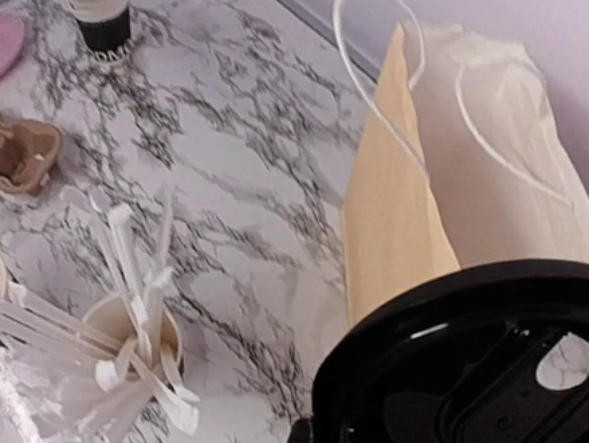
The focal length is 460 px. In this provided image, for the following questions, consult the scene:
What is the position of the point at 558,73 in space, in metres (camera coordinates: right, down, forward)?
(0.296, -0.166, 0.442)

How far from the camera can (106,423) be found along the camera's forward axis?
237mm

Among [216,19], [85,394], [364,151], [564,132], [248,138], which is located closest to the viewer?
[85,394]

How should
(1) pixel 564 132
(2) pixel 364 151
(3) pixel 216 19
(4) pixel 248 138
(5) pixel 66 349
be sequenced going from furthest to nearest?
1. (3) pixel 216 19
2. (4) pixel 248 138
3. (1) pixel 564 132
4. (2) pixel 364 151
5. (5) pixel 66 349

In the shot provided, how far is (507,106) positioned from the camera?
1.041 ft

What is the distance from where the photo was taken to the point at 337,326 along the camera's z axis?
0.474 m

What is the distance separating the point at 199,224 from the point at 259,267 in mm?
86

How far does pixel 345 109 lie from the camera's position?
621 millimetres

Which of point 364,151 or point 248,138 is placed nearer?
point 364,151

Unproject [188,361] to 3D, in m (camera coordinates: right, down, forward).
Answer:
(-0.107, 0.140, 0.443)

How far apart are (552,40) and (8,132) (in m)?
0.665

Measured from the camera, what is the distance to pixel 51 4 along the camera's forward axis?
701mm

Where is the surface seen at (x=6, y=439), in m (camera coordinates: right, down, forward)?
(-0.298, 0.224, 0.378)

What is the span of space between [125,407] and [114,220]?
4.53 inches

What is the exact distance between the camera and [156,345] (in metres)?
0.320

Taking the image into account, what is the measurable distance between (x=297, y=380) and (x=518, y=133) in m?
0.306

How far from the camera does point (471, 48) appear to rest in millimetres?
322

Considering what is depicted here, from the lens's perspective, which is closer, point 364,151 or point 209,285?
point 364,151

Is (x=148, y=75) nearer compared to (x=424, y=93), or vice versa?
(x=424, y=93)

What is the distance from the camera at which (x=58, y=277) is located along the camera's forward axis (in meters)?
0.470

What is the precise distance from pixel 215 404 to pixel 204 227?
0.195 metres

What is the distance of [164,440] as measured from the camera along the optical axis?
402 mm

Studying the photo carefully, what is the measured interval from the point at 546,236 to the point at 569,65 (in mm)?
255
